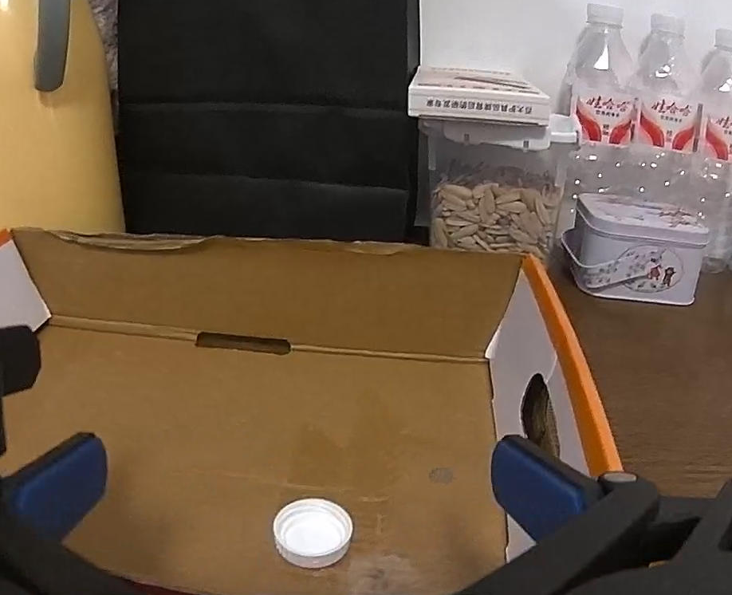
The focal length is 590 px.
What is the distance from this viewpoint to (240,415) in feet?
0.98

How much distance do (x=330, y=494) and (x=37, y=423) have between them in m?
0.16

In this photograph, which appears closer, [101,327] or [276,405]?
[276,405]

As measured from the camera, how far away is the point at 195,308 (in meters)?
0.35

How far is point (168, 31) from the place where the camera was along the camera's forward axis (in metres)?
0.44

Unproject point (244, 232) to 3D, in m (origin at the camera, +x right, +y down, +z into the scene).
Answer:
(-0.103, -0.055, 0.496)

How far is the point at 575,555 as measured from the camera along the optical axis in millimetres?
70

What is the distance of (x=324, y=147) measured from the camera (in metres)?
0.46

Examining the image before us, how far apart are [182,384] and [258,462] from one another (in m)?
0.08

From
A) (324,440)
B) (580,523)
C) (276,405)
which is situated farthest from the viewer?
(276,405)

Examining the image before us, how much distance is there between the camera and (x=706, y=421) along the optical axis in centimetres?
30.3

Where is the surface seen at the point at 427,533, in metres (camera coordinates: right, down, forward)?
(0.027, 0.097, 0.232)

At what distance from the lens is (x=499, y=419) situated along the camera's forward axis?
0.955ft

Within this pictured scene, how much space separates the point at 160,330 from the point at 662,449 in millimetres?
306

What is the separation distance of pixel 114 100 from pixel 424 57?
0.29m

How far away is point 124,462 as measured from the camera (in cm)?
26.0

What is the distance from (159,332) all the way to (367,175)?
0.20 m

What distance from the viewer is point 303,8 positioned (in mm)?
417

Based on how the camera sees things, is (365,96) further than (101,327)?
Yes

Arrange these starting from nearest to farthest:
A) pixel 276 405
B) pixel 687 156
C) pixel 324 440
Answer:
pixel 324 440, pixel 276 405, pixel 687 156

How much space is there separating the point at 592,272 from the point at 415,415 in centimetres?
22.1

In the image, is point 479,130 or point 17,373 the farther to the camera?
point 479,130

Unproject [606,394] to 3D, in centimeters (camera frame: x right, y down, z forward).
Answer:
(14.3, 5.7, 32.8)
